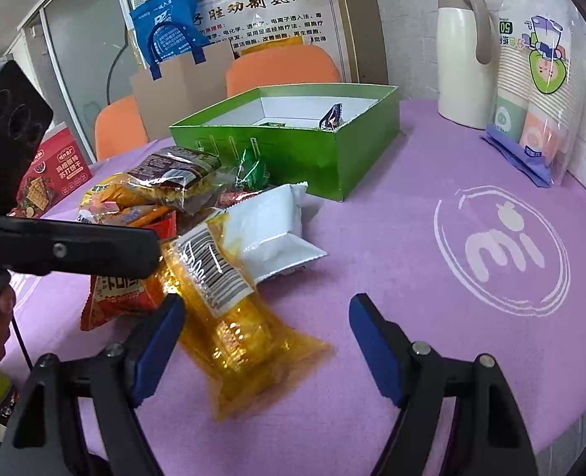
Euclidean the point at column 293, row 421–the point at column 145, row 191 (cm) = 22.7
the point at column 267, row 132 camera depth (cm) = 22.2
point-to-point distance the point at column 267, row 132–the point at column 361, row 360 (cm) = 20.0
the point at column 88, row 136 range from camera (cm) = 108.3
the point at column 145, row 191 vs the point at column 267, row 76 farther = point at column 267, row 76
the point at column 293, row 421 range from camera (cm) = 10.5
